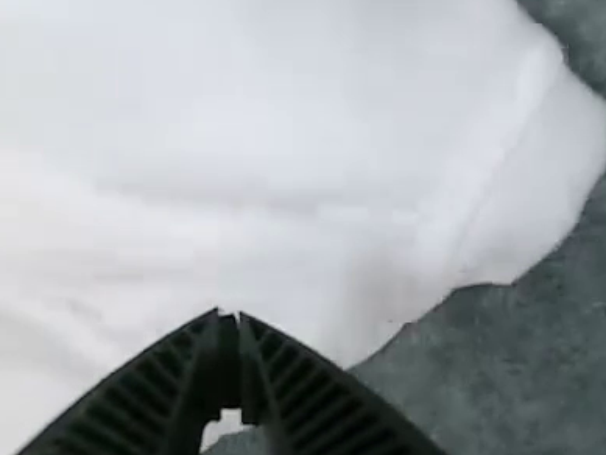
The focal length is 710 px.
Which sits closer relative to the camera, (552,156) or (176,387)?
(176,387)

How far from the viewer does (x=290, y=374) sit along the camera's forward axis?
11.0 centimetres

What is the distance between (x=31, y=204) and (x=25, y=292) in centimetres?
2.5

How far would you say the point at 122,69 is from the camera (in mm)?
150

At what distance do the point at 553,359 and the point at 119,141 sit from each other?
0.398 ft

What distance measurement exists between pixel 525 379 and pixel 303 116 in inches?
3.67

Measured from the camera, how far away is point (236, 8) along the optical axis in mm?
144

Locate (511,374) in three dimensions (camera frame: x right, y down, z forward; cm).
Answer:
(5.4, 3.8, 18.6)

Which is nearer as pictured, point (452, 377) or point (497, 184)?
point (497, 184)

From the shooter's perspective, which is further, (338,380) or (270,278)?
(270,278)

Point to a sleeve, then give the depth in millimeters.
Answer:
(527, 172), 154 millimeters

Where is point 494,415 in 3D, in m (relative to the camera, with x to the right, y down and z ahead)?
(0.052, 0.051, 0.192)

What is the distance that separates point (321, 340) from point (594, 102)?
8.2cm

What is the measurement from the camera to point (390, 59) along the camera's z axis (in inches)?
5.81

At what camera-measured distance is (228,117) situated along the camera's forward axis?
0.499ft

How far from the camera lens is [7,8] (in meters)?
0.15

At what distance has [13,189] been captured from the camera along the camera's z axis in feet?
0.53

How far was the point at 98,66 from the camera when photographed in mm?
150
